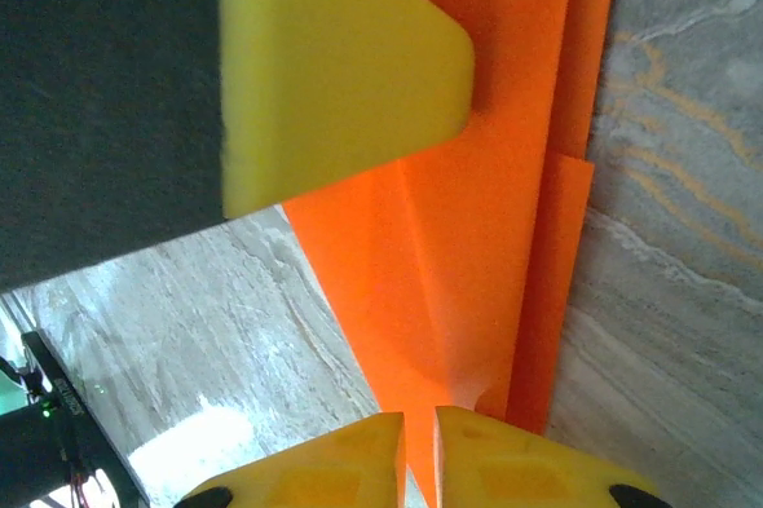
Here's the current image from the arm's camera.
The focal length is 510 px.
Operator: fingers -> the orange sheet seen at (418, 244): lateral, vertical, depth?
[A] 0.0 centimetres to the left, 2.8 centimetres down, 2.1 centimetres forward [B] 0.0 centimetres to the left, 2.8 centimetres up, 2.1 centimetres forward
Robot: B
